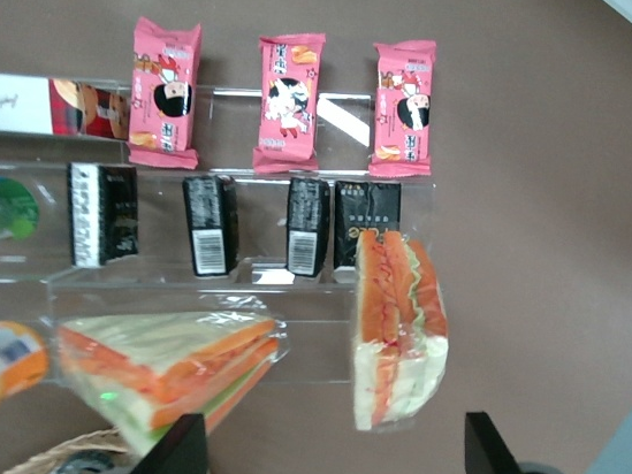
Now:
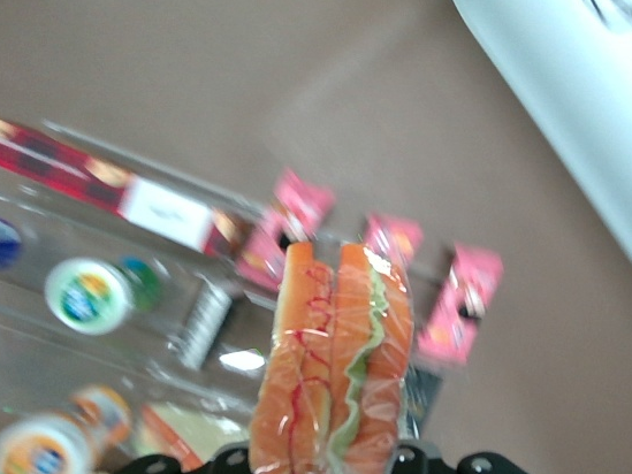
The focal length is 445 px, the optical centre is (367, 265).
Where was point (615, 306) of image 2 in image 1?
[593, 61]
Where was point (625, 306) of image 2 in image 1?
[606, 57]
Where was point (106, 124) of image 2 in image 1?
out of view
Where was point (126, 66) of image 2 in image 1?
out of view
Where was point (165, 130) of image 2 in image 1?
out of view
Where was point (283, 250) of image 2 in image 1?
[169, 113]
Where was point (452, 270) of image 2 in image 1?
[377, 69]
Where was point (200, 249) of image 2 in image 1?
[56, 133]
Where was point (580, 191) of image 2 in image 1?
out of view
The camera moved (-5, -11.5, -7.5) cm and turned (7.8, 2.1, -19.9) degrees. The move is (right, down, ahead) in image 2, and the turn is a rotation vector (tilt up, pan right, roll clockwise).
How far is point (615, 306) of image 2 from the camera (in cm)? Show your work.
In image 1: (593, 61)
Lens distortion: small
Without the rotation = (593, 61) rotated by (-7.8, -2.1, 19.9) degrees = (607, 212)
Disparity in y = 212 − 306 = -94 px
Pixels from centre = 212 − 265 = -53 px
Depth = (focal length × move down − pixels from centre × move ahead) ÷ disparity = (445 × (-11.5) − (-53) × (-7.5)) ÷ (-94) = (-5117.5 − 397.5) ÷ (-94) = -5515 ÷ (-94) = 58.7 cm
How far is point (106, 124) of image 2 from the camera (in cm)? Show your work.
In image 1: out of view, so can't triangulate
Depth ≈ 50.0 cm
